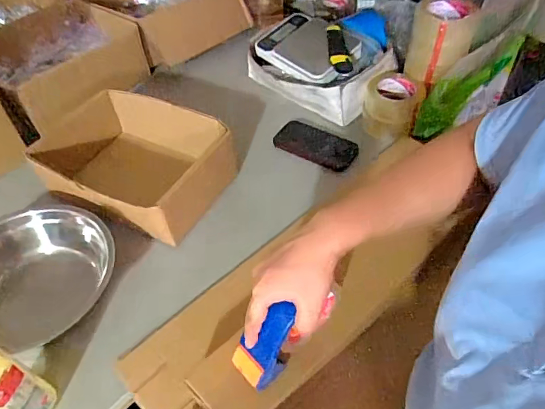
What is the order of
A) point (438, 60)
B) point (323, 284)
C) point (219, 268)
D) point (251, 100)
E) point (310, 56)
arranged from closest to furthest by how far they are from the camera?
point (323, 284) < point (219, 268) < point (438, 60) < point (310, 56) < point (251, 100)

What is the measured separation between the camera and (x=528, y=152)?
31.6cm

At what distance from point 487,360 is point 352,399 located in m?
0.303

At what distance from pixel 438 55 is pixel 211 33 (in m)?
0.570

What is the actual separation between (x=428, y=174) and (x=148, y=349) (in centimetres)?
43.5

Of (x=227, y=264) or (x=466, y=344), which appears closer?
(x=466, y=344)

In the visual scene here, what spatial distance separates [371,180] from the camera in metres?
0.823

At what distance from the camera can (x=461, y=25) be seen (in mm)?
776

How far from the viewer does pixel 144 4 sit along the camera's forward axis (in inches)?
49.41

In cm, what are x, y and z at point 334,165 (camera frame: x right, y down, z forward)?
(12.0, -7.6, 84.7)

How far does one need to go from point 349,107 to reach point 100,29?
2.100ft

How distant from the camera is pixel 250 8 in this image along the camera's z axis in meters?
1.119

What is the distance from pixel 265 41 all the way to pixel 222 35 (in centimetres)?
21.0

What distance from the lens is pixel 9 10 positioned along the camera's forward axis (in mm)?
1266

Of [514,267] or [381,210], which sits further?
[381,210]

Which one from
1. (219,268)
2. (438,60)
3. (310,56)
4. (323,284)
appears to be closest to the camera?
(323,284)

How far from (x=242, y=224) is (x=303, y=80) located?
1.074 feet

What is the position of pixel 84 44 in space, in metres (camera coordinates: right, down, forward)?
(-0.467, -0.396, 1.104)

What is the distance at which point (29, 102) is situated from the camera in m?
0.928

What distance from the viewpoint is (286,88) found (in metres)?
0.894

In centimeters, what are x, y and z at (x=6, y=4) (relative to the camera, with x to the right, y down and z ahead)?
(-77.3, -58.1, 130.1)

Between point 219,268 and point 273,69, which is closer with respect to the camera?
point 219,268

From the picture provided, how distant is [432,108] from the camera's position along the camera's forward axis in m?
0.842
